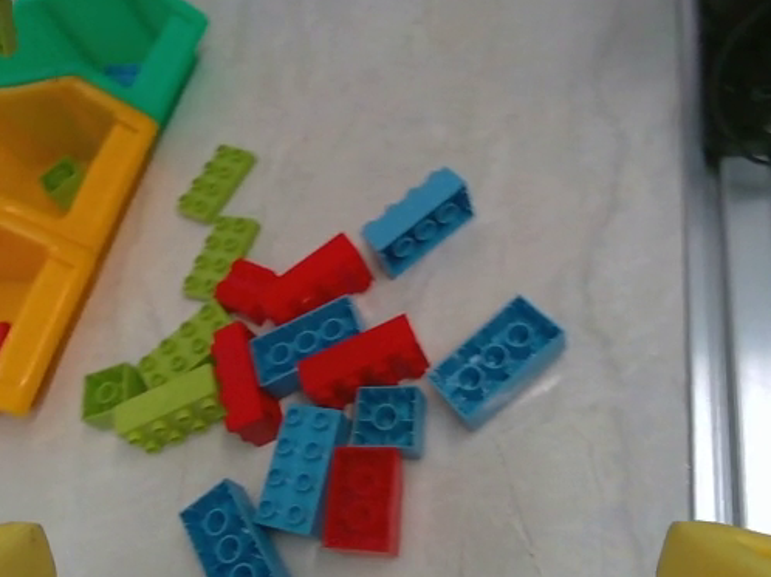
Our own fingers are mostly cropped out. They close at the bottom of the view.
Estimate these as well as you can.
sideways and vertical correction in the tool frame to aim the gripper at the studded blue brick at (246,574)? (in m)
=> left 0.050 and down 0.164
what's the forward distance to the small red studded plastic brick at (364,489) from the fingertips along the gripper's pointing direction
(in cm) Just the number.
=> 15.6
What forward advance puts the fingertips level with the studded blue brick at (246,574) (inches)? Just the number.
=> 5.6
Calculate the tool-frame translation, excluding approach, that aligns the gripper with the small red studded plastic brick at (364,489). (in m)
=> right 0.006 and down 0.124
